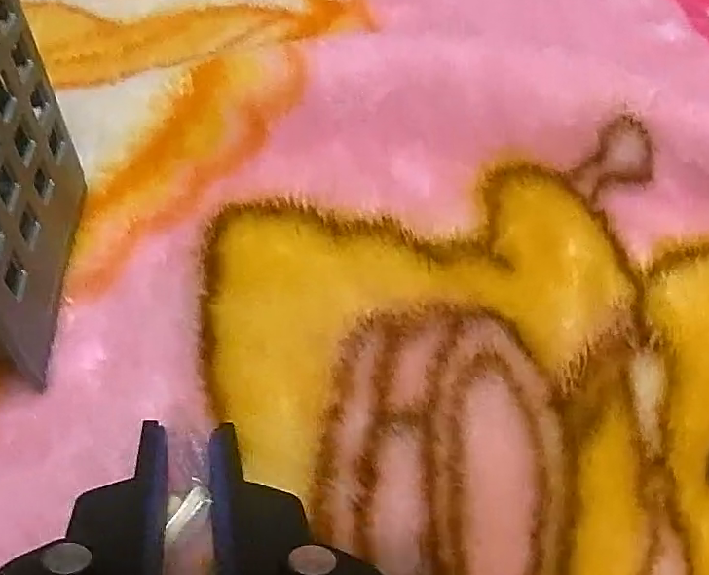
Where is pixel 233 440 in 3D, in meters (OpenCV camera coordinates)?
(-0.023, 0.030, 0.112)

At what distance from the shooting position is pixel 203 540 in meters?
0.11

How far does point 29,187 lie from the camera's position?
0.12 metres

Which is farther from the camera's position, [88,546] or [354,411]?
[354,411]

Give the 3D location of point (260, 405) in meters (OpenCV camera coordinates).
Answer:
(-0.020, 0.026, 0.129)

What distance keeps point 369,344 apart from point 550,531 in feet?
0.20

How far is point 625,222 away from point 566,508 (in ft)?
0.28

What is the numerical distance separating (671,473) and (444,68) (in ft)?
0.43

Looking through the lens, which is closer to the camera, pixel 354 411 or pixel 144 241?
pixel 354 411

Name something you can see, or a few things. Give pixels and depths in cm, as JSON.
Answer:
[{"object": "big yellow bear", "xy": [629, 416], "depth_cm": 13.2}]

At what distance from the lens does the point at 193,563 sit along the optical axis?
10.8 cm

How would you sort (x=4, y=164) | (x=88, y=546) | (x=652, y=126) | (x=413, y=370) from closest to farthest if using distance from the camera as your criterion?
(x=88, y=546), (x=4, y=164), (x=413, y=370), (x=652, y=126)

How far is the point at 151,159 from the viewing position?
16.5 cm

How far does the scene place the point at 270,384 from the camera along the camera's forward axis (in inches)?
5.18

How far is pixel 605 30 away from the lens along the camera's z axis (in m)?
0.22

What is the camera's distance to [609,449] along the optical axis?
12.7cm

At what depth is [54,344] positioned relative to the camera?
0.434 feet

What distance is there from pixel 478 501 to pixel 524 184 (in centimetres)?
9.1
